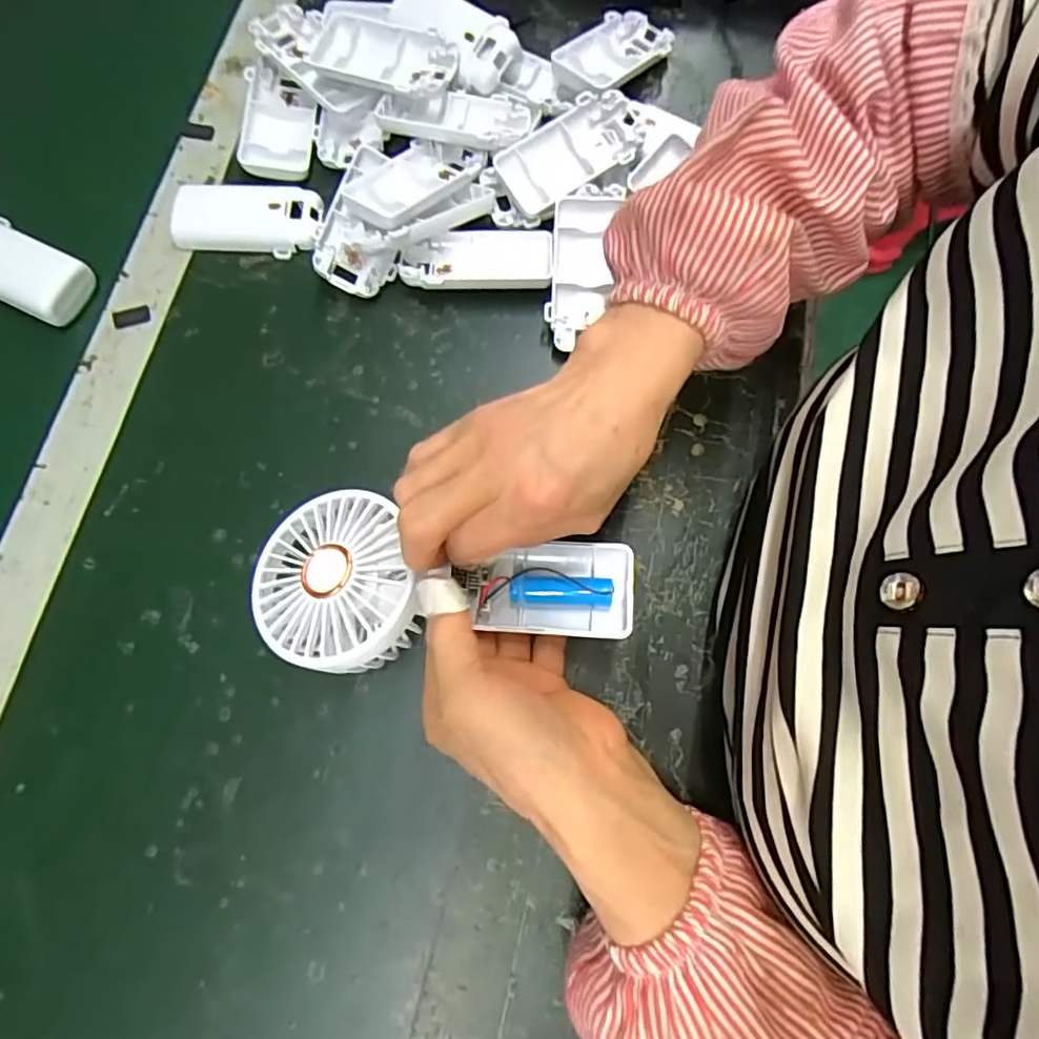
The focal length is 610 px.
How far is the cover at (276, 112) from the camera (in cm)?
41.0
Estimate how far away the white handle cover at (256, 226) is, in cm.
39.2
